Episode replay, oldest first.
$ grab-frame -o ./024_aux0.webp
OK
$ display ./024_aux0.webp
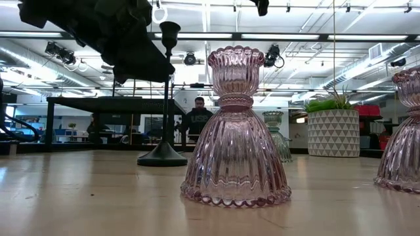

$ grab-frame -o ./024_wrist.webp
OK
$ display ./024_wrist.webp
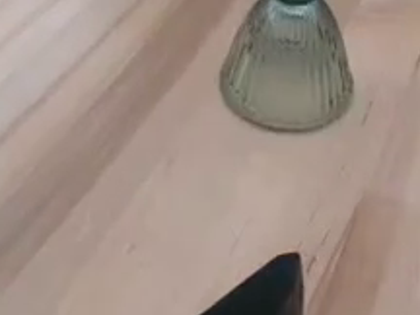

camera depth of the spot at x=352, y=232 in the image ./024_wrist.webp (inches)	11
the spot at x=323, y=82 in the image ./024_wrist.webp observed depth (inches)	12
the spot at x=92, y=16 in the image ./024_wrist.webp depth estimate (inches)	15
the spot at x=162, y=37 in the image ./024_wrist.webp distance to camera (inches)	14
